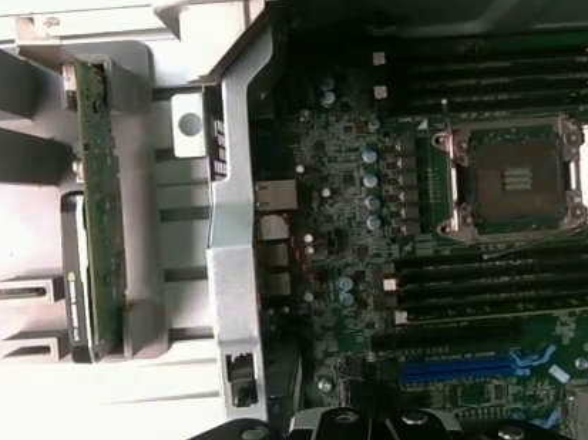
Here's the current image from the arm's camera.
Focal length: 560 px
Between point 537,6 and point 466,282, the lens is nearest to point 537,6.
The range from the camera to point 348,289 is 0.345m.
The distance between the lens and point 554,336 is 0.346m.
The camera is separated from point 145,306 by 0.367m.
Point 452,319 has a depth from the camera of 0.340m.
